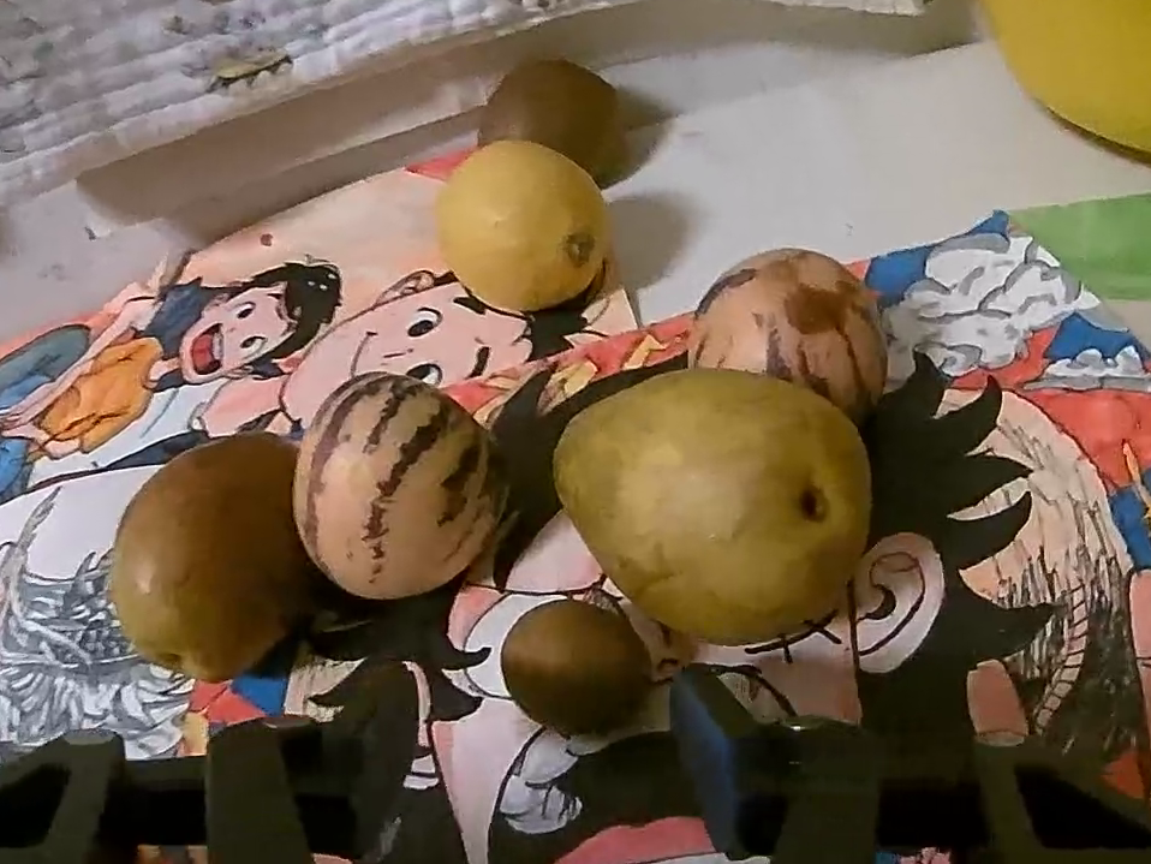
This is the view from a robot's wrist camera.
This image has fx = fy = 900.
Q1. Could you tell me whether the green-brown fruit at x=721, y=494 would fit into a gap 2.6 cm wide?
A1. No

